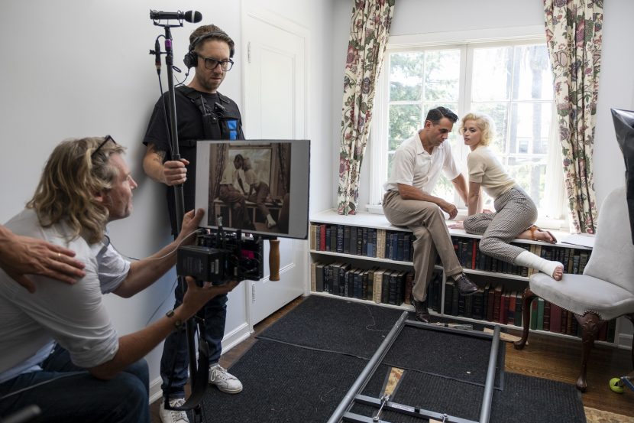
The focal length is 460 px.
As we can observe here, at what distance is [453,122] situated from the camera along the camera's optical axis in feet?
10.4

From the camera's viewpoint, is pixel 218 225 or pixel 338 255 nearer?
pixel 218 225

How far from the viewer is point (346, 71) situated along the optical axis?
3.75 m

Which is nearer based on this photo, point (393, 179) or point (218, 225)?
point (218, 225)

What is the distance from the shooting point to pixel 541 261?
2.72 meters

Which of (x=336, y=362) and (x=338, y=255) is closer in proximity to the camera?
(x=336, y=362)

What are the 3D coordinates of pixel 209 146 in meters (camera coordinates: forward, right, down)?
(1.45, -0.34, -0.20)

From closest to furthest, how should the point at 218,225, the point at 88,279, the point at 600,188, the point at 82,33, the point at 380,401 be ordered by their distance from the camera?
the point at 88,279 < the point at 218,225 < the point at 82,33 < the point at 380,401 < the point at 600,188

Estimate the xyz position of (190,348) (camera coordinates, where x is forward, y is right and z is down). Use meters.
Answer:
(1.46, -0.40, 0.43)

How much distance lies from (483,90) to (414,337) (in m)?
1.96

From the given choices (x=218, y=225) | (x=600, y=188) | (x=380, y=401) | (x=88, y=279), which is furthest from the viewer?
(x=600, y=188)

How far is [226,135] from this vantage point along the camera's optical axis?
2061mm

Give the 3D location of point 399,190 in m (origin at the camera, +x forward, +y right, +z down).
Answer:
(3.24, 0.58, -0.15)

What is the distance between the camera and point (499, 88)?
3508 mm

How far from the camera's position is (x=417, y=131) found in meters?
3.49

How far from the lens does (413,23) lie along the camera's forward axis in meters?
3.64

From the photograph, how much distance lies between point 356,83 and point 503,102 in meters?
1.14

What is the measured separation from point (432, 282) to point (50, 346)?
2501 mm

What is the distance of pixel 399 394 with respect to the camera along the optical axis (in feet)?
7.33

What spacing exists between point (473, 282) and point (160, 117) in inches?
92.9

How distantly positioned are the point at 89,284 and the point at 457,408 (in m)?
1.71

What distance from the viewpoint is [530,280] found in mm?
2670

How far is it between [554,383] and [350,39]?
2808 millimetres
